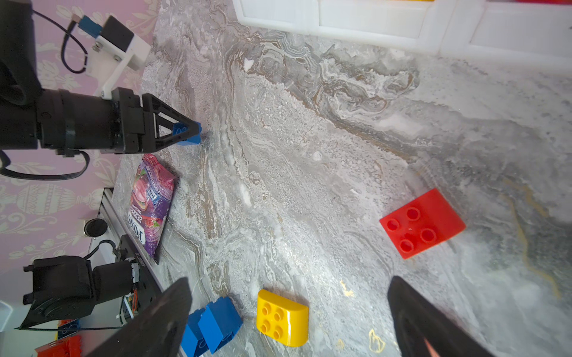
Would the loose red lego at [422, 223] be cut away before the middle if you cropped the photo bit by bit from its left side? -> no
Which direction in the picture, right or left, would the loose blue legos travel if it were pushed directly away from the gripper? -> left
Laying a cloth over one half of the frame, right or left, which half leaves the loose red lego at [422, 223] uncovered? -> left
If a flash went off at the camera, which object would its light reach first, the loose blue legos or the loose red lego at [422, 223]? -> the loose red lego
